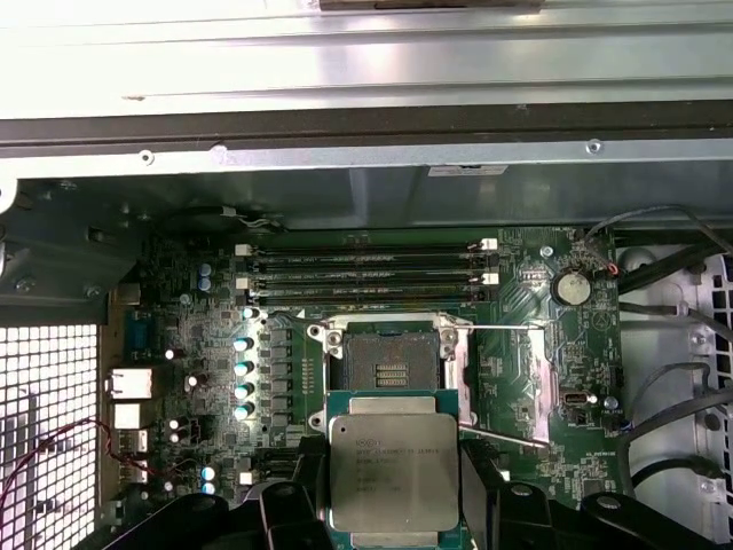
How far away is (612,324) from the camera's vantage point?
0.28 meters

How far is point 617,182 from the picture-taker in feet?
0.63

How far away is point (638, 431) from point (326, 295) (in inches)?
7.62

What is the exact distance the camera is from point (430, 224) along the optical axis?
28.0 centimetres

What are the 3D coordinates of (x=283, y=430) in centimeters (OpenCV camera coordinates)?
(-5.2, 9.2, 28.0)

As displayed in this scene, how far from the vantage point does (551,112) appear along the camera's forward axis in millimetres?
137

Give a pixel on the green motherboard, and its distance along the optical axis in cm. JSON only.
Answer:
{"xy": [515, 378], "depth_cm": 27.9}

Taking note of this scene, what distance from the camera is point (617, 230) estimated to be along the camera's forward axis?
0.30 meters

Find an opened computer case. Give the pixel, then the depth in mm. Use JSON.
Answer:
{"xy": [367, 162], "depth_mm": 138}

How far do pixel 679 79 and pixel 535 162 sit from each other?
0.26m

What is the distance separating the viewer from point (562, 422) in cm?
27.7

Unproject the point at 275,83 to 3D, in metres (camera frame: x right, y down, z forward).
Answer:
(-0.064, -0.140, 0.318)

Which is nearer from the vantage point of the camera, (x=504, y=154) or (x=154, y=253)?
(x=504, y=154)

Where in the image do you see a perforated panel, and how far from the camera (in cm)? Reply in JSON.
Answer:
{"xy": [45, 425], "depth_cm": 20.8}

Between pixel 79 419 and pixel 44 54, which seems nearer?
pixel 79 419

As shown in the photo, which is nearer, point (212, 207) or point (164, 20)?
point (212, 207)

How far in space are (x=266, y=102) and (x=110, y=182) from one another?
0.515 ft

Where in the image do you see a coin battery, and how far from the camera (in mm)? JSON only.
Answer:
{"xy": [570, 288], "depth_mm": 277}

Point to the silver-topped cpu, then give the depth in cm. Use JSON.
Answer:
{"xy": [394, 469], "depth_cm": 14.7}

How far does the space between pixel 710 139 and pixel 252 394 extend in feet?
0.83

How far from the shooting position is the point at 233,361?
28.3 cm

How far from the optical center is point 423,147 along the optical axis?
0.452 ft
